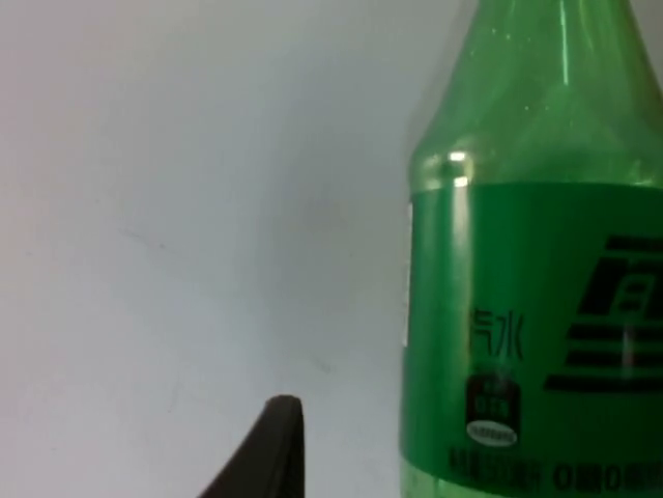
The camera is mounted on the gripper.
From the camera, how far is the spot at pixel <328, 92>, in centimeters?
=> Close to 18.3 cm.
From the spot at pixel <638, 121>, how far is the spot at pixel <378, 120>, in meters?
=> Roughly 0.066 m.
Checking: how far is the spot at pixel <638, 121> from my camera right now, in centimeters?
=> Estimated at 15.5 cm.
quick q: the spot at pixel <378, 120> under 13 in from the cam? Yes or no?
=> Yes
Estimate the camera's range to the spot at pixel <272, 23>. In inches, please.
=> Looks like 7.4 in.
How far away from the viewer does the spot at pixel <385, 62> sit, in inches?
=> Approximately 7.1 in.
